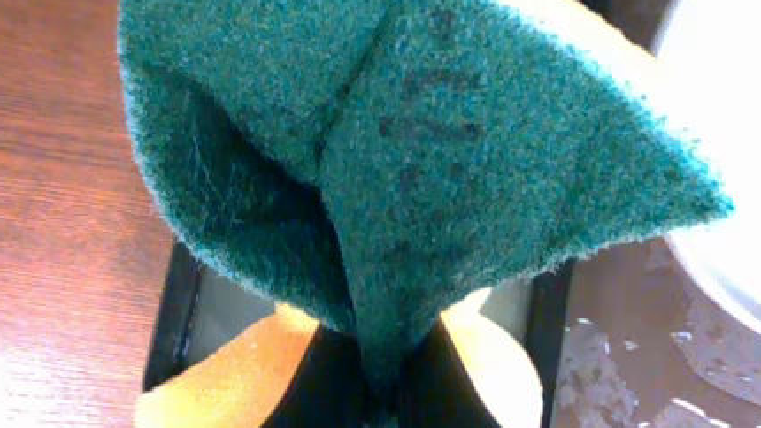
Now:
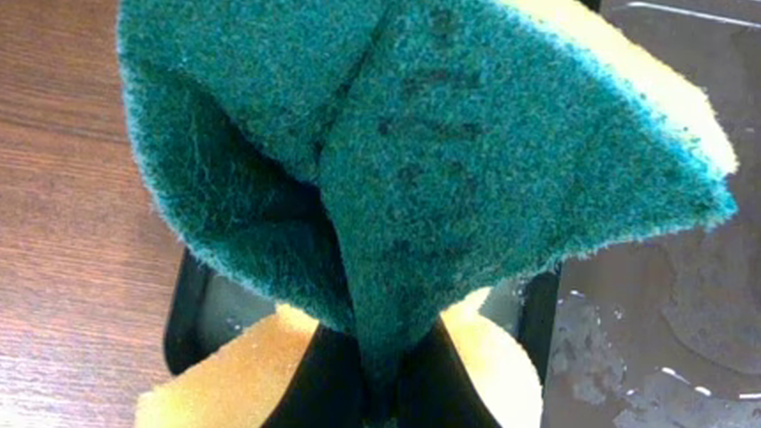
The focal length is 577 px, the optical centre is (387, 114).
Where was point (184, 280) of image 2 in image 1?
[166, 316]
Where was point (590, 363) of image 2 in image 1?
[598, 395]
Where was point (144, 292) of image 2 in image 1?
[126, 324]
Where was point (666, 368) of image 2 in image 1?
[680, 401]
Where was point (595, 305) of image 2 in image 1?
[604, 334]
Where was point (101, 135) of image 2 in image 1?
[79, 157]
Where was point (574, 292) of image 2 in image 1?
[582, 320]
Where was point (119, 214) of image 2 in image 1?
[98, 242]
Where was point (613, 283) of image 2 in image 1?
[622, 311]
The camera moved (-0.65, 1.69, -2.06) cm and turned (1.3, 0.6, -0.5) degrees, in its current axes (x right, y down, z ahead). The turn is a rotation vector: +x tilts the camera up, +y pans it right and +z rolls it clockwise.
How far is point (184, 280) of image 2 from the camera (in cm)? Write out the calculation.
Match in image 1: (166, 316)
Lens distortion: small
With the camera's turn undone = (166, 316) rotated by (-1.3, -0.6, 0.5) degrees = (155, 330)
Disparity in y = 330 - 280 = 50 px
Pixels from centre = 330 - 114 = 216 px
Depth = (focal length × move down - pixels from centre × move ahead) / disparity = (577 × 1.69 - 216 × (-2.06)) / 50 = (975.13 - (-444.96)) / 50 = 1420.09 / 50 = 28.4 cm
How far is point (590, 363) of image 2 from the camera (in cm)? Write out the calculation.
Match in image 1: (598, 395)
Lens distortion: small
With the camera's turn undone = (598, 395) rotated by (-1.3, -0.6, 0.5) degrees = (591, 412)
Disparity in y = 412 - 363 = 49 px
Pixels from centre = 412 - 114 = 298 px
Depth = (focal length × move down - pixels from centre × move ahead) / disparity = (577 × 1.69 - 298 × (-2.06)) / 49 = (975.13 - (-613.88)) / 49 = 1589.01 / 49 = 32.4 cm
